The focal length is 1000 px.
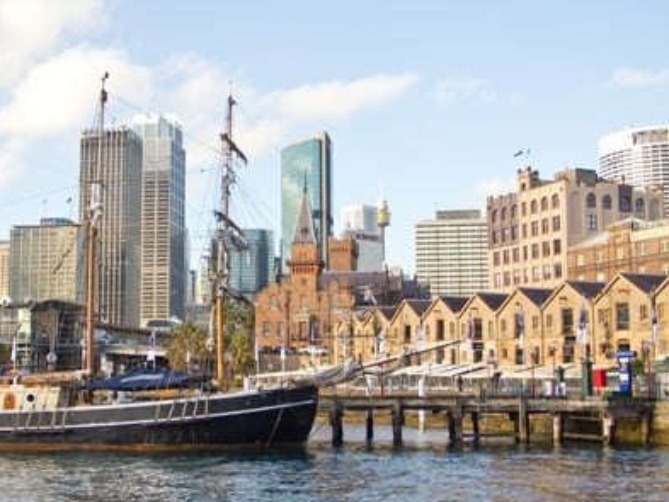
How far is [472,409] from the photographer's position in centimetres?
7109

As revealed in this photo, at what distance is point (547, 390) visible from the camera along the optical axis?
77.9m

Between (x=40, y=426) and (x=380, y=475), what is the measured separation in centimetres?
2787

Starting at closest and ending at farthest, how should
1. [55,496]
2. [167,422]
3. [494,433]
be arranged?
1. [55,496]
2. [167,422]
3. [494,433]

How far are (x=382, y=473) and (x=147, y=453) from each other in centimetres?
1945

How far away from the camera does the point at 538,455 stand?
199 feet

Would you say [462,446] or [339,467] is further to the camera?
[462,446]

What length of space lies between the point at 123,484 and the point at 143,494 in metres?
4.34

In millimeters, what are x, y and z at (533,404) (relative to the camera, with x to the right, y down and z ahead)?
(13989, 10794, 70715)

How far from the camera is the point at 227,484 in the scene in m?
47.0

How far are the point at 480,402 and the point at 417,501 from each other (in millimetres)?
31999

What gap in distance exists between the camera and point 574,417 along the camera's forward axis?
2967 inches

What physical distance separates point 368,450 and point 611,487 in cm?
2494

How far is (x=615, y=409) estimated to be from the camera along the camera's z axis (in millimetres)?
66597

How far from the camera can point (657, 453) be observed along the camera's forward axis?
58980 millimetres

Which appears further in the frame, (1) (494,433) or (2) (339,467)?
(1) (494,433)

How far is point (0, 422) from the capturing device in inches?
2688

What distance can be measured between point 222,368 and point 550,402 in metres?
23.2

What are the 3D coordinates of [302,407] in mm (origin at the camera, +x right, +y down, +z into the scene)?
(-2151, 10384, 66140)

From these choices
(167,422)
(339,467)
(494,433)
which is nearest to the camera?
(339,467)

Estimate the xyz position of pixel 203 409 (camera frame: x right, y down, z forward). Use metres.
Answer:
(-8.50, 10.28, 64.59)

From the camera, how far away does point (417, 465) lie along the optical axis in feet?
181

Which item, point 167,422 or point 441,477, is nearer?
point 441,477
